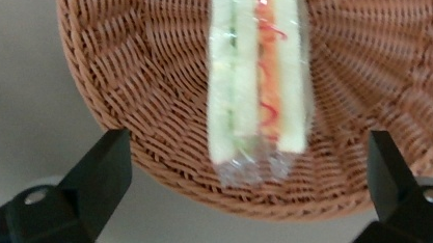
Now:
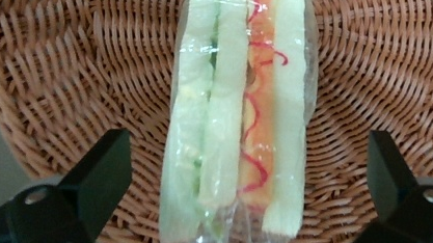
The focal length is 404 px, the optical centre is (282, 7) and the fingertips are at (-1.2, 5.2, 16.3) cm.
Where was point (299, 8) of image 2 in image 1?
out of view
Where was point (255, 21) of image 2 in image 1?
[260, 11]
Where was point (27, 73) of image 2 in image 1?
[105, 71]
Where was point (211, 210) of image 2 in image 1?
[242, 140]
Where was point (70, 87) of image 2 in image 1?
[136, 80]
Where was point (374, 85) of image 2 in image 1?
[368, 51]
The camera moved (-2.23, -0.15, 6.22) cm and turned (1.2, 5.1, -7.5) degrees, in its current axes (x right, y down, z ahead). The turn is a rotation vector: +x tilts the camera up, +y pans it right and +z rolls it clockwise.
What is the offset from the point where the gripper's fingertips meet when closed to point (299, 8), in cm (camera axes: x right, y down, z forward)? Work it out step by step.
Same point in image 1: out of view, so can't triangulate
Estimated depth: about 16.8 cm
Right of the camera = (x - centre x) * depth / focal length = (299 - 282) * 16.8 / 404 = 0.7 cm
Down from the camera = (y - centre y) * depth / focal length = (8 - 7) * 16.8 / 404 = 0.0 cm
Offset = (right, down, depth) - fingertips = (0.7, 0.0, 16.8) - (-1.2, 5.2, 16.3) = (1.9, -5.2, 0.5) cm
If I closed now, would that point be between the fingertips? no
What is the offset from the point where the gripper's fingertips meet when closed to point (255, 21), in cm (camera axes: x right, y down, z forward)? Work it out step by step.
Same point in image 1: (260, 11)
Lens distortion: small
With the camera's turn undone = (260, 11) rotated by (-1.2, -5.1, 7.5) degrees = (223, 14)
Shift in x = 223 - 255 = -32 px
Pixels from centre = 223 - 282 = -59 px
Depth = (focal length * move right - pixels from centre * move ahead) / shift = (404 * (-2.23) - (-59) * 6.22) / (-32) = (-900.92 - (-366.98)) / (-32) = -533.94 / (-32) = 16.7 cm
Right of the camera = (x - centre x) * depth / focal length = (255 - 282) * 16.7 / 404 = -1.1 cm
Down from the camera = (y - centre y) * depth / focal length = (21 - 7) * 16.7 / 404 = 0.6 cm
Offset = (right, down, depth) - fingertips = (-1.1, 0.6, 16.7) - (-1.2, 5.2, 16.3) = (0.1, -4.6, 0.4) cm
If I closed now, would that point be between the fingertips? no
